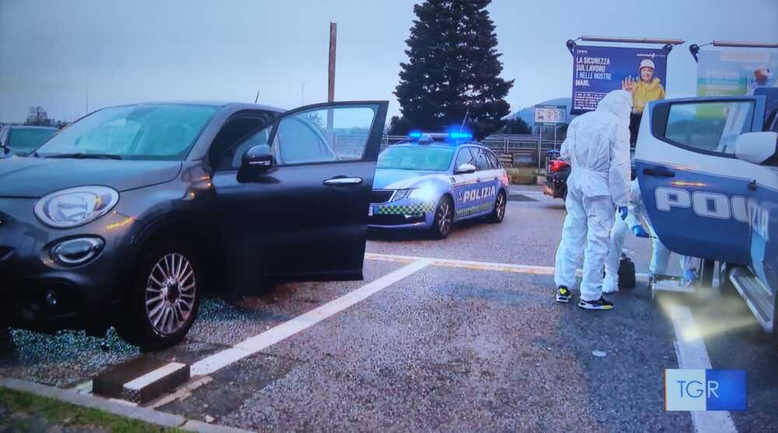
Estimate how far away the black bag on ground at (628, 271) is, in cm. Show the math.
Endpoints: (625, 256), (627, 289)
Actual span ≈ 31.1 cm
Span in pixels = √((627 − 625)² + (289 − 256)²) = 33 px
Focal length ≈ 660 px
Depth = focal length × actual span / span in pixels = 660 × 31.1 / 33 = 622.0 cm
